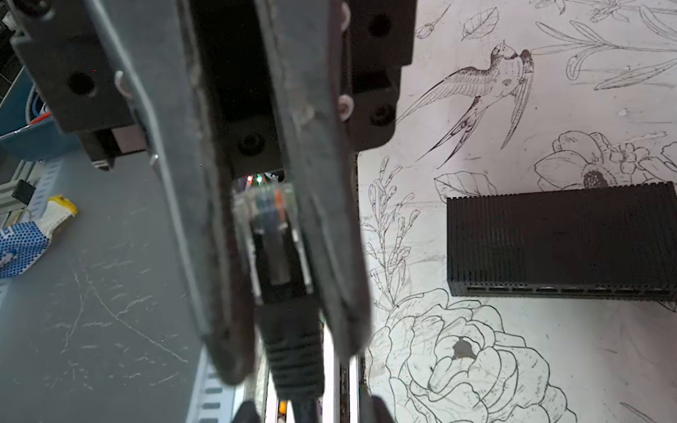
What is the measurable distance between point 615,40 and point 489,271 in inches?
9.40

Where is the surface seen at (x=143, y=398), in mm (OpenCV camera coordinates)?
(-179, 159, 373)

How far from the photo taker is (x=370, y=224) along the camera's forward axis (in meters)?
0.379

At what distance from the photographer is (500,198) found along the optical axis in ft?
1.047

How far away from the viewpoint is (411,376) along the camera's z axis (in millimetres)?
309

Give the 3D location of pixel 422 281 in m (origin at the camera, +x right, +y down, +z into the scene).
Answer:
(0.065, 0.051, 0.338)

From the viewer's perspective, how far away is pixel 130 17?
61 mm

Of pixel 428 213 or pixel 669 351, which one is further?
pixel 428 213

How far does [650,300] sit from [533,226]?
7.7 cm

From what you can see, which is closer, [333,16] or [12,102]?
[333,16]

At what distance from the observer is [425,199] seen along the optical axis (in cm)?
37.1

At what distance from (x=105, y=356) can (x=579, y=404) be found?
40.8 cm

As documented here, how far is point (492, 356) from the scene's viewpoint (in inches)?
11.67

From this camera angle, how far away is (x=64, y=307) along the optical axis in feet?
1.526

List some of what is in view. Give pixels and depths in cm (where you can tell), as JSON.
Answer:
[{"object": "switch", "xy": [568, 243], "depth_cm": 28.7}, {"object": "plug", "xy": [273, 237]}]

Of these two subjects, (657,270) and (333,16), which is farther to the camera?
(657,270)

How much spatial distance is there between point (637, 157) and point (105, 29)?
0.369 metres

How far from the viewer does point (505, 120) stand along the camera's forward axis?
37.8cm
